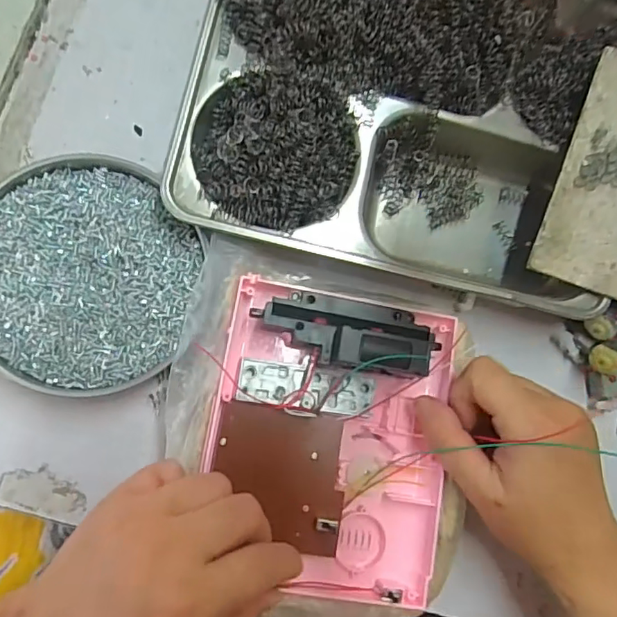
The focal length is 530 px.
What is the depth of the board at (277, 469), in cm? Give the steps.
Edge pixels: (223, 403), (333, 555)
Actual span ≈ 10.2 cm
Span in the image = √((333 - 223)² + (555 - 403)²) = 188 px
Distance = focal length × actual span / span in the image = 530 × 10.2 / 188 = 28.8 cm
